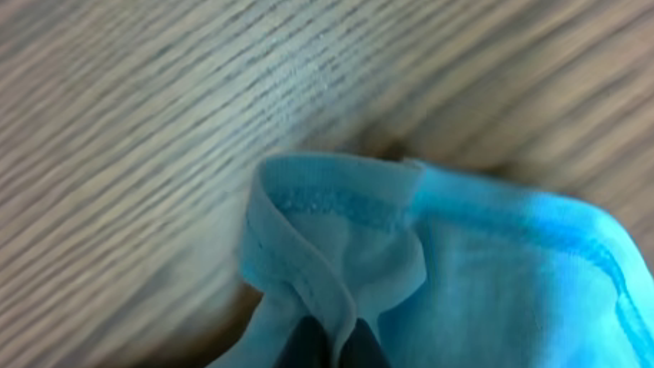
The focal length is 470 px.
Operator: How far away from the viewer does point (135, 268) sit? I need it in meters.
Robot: I'd estimate 0.15 m.
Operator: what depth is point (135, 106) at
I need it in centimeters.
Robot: 14 cm.
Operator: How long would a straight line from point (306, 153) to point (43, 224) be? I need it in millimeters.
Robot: Close to 87 mm.
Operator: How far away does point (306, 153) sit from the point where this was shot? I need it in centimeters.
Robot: About 13 cm.
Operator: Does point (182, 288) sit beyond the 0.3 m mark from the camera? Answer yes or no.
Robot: No
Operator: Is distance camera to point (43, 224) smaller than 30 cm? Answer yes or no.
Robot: Yes
